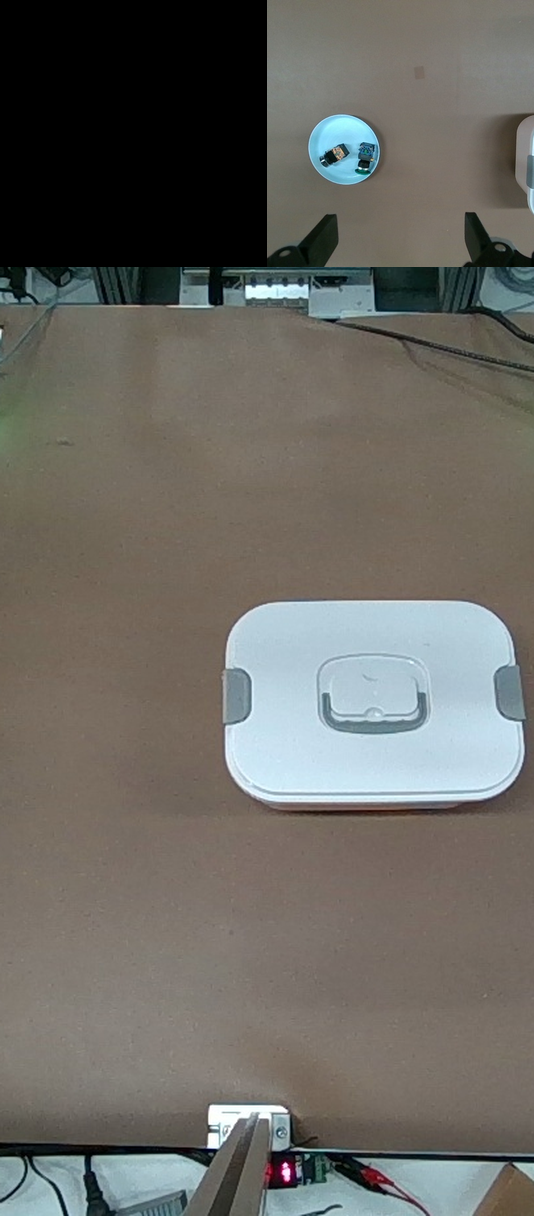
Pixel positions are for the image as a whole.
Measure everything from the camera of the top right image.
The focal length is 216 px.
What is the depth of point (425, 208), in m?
0.592
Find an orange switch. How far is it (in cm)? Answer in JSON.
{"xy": [334, 156], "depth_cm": 54.7}
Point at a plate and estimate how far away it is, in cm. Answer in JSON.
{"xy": [342, 131], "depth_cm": 56.2}
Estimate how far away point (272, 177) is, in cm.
59.1
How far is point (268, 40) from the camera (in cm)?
53.2
